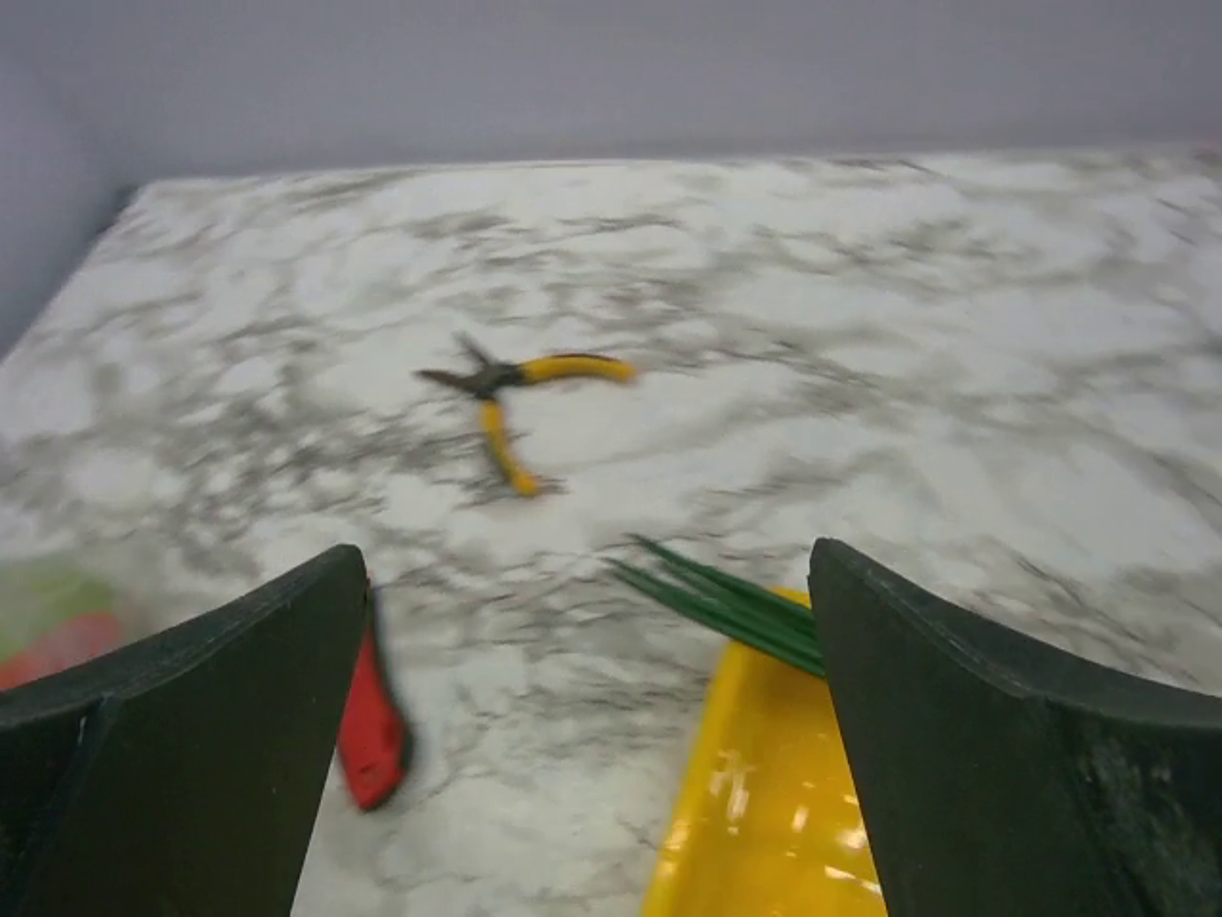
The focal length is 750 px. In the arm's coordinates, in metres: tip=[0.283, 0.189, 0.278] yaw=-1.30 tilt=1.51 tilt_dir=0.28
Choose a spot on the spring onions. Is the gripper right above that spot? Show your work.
Spring onions: at (736, 602)
Where the gripper would land: (691, 792)
Error right in the picture: about 0.027 m
Error up in the picture: about 0.078 m
Picture right, in the arm's axes = (cos(yaw), sin(yaw)) = (cos(-1.30), sin(-1.30)) = (0.267, -0.964)
Picture up, in the arm's axes = (-sin(yaw), cos(yaw)) = (0.964, 0.267)
Move = error right * picture right + error up * picture up = 0.027 * (0.267, -0.964) + 0.078 * (0.964, 0.267) = (0.082, -0.005) m
Goal = tip + move = (0.283, 0.189) + (0.082, -0.005) = (0.365, 0.184) m
Distance to move = sqrt(0.082^2 + (-0.005)^2) = 0.082 m
Lined up (within 0.02 m)? 0.082 >= 0.02, so no
